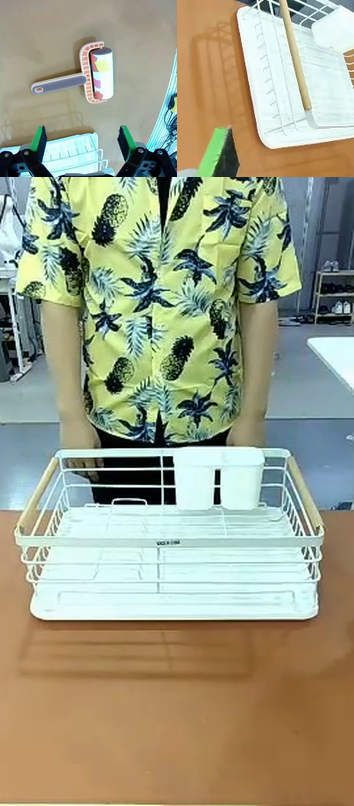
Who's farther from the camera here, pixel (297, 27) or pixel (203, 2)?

Pixel (297, 27)

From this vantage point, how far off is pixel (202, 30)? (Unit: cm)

About 60 cm

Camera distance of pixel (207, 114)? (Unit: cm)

About 55 cm

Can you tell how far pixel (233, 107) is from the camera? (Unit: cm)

About 60 cm

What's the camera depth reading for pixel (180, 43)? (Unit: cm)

About 55 cm

